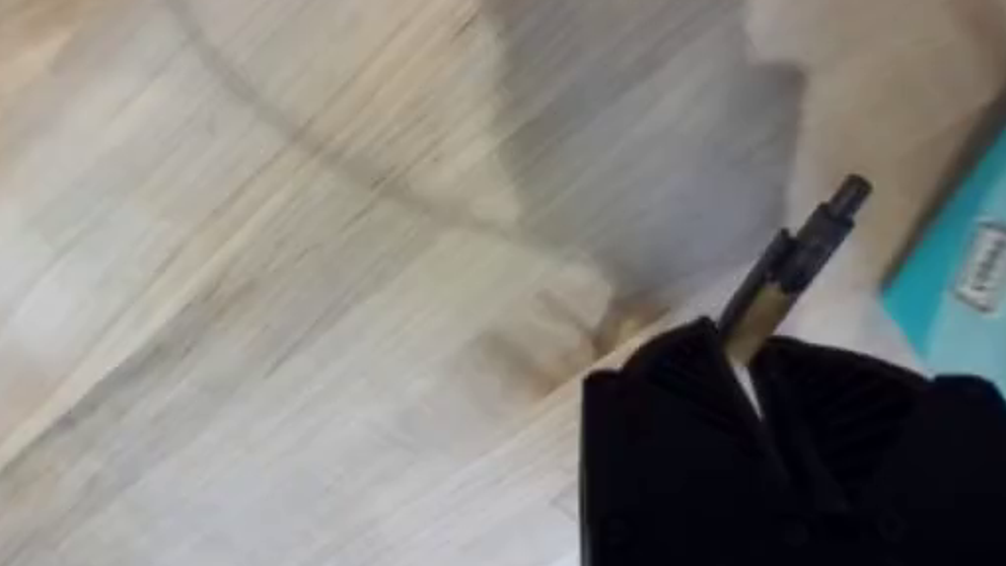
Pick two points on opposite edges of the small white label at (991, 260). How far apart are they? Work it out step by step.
True size ≈ 3.3 cm
Opposite edges: (974, 306), (1005, 225)
Size in the image = √((1005 - 974)² + (306 - 225)²) = 87 px
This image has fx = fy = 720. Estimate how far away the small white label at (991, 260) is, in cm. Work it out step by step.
Distance from the camera = focal length × true size / size in the image = 720 × 3.3 / 87 = 27.3 cm
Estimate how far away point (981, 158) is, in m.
0.291
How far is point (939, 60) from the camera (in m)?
0.269
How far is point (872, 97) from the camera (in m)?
0.275
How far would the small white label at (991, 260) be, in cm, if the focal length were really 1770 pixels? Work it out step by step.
Distance from the camera = focal length × true size / size in the image = 1770 × 3.3 / 87 = 67.1 cm
